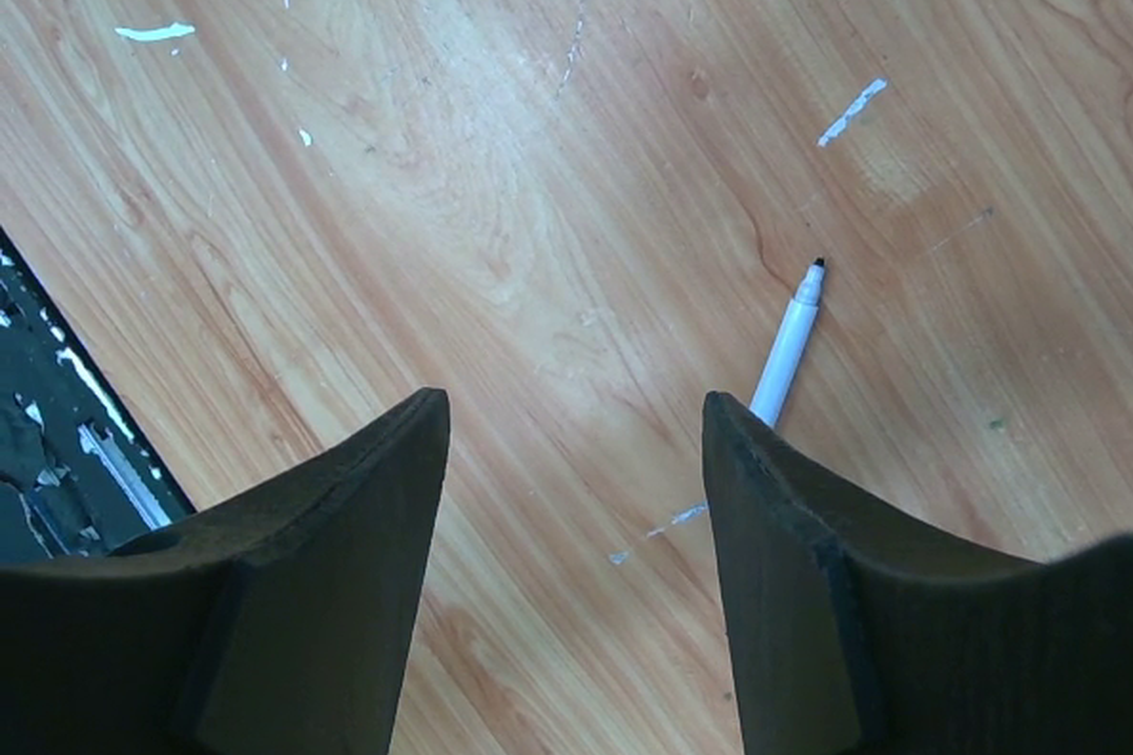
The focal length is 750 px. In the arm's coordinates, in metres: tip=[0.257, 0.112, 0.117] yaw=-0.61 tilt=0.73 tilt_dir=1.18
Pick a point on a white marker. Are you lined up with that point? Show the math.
White marker: pixel (803, 309)
Spot straight below the gripper: (645, 324)
Gap right in the image ~ 0.052 m
Gap up in the image ~ 0.008 m
Image right, in the arm's axes = (cos(yaw), sin(yaw)) = (cos(-0.61), sin(-0.61)) = (0.820, -0.573)
Image up, in the arm's axes = (-sin(yaw), cos(yaw)) = (0.573, 0.820)
Move = gap right * image right + gap up * image up = 0.052 * (0.820, -0.573) + 0.008 * (0.573, 0.820) = (0.047, -0.023) m
Goal = tip + move = (0.257, 0.112) + (0.047, -0.023) = (0.304, 0.089) m
Distance to move = sqrt(0.047**2 + (-0.023)**2) = 0.052 m
Lined up (within 0.02 m)? 0.052 >= 0.02, so no
